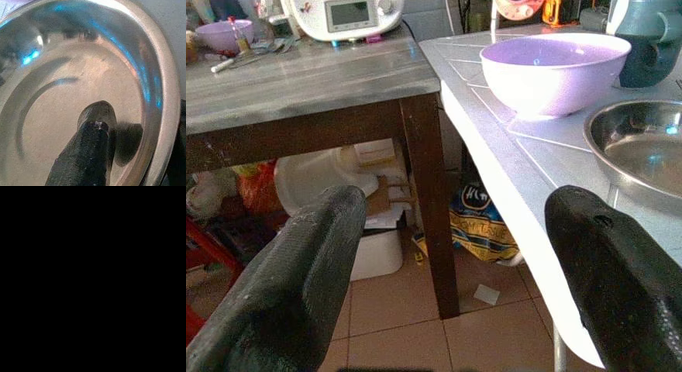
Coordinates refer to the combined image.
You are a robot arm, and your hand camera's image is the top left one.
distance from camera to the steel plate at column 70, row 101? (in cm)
13.4 cm
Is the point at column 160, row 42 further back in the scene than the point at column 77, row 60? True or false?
false
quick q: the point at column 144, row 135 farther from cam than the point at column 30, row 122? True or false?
false
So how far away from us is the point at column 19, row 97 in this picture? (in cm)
15.9 cm
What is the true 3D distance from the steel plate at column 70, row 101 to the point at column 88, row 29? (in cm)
4.7 cm
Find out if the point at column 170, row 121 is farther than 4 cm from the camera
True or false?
true
